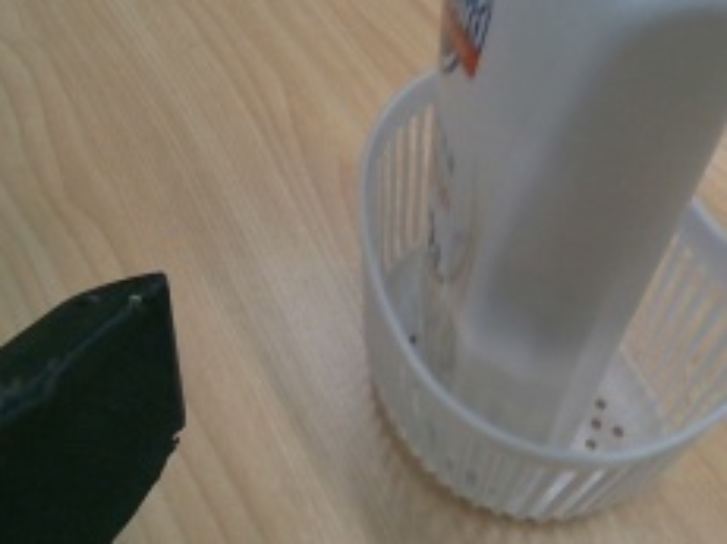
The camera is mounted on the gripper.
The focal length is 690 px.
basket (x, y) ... (608, 422)
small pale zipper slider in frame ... no
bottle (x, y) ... (605, 114)
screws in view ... no
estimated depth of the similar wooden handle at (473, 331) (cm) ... no similar wooden handle in view
